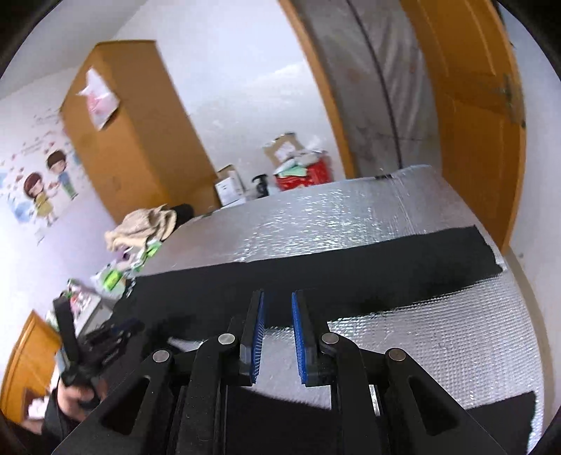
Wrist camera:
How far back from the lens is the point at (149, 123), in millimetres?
1017 mm or so.
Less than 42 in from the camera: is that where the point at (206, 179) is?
no
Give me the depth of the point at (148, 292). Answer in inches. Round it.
Approximately 19 in.
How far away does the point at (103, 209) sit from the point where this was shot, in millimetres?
1374 mm.
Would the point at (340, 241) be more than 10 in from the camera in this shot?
yes
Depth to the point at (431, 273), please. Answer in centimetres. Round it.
Estimated at 26 cm.
